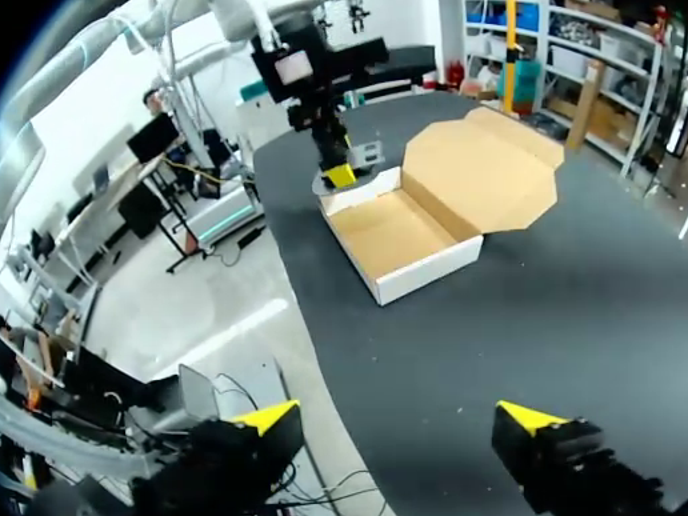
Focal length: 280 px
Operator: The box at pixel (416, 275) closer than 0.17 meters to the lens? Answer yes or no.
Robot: No.
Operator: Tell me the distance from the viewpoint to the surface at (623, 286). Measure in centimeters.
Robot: 24.1
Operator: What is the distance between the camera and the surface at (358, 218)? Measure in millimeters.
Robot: 431
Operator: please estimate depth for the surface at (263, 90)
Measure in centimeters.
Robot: 233.9
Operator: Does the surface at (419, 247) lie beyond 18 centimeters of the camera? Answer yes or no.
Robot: Yes.
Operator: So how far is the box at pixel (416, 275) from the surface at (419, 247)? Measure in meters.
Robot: 0.071
